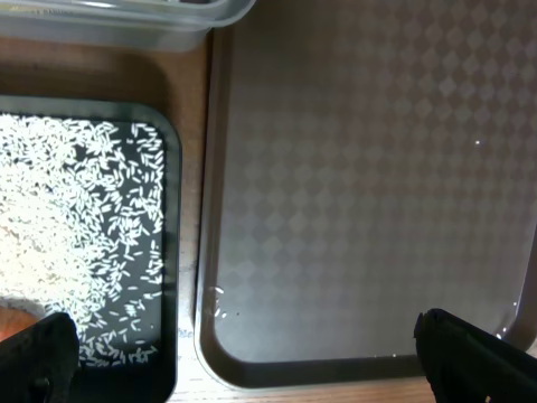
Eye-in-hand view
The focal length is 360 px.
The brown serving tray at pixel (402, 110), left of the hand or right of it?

From what I can see, right.

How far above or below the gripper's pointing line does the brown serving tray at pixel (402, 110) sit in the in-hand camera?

I'd say 16 mm up.

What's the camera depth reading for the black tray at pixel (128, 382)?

The black tray at pixel (128, 382) sits about 247 mm away.

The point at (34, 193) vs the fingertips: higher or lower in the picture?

In the picture, the point at (34, 193) appears higher than the fingertips.

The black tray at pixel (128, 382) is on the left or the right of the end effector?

Left!

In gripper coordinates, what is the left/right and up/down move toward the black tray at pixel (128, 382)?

The in-plane displacement from the gripper axis to the black tray at pixel (128, 382) amounts to 79 mm left and 147 mm down.

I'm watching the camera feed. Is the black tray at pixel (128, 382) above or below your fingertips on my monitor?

In the photo, the black tray at pixel (128, 382) is below the fingertips.

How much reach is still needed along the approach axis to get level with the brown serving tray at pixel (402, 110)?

196 mm along the approach axis.

